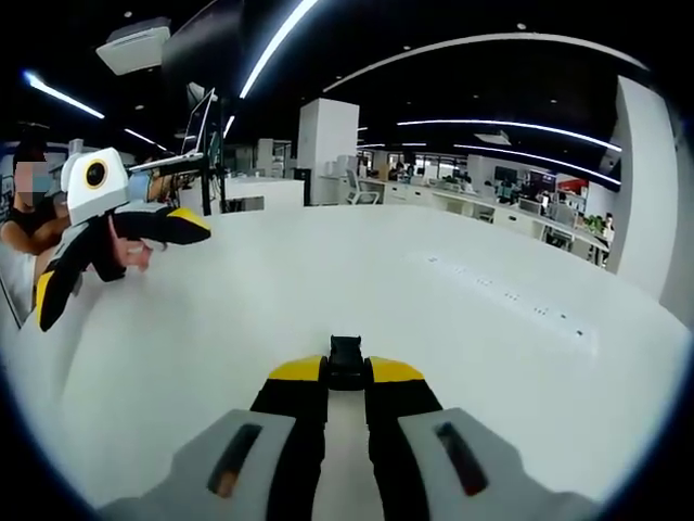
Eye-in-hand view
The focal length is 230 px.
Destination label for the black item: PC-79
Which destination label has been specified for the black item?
The specified destination label is PC-79.
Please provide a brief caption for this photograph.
Gripper above a white table in an office
Checking: how far is the white table near [434, 282] from my camera right now, in centimetres? Digits only.
26.4
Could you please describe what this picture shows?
The picture shows a black and yellow gripper holding a small black object over a white table, with a second similar gripper and a person at the left and an open-plan office in the background.
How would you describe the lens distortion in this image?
The image shows strong fisheye distortion, with curved lines and dark corners.
Find which of point [345, 334] and point [497, 231] lies farther from the camera.
point [497, 231]
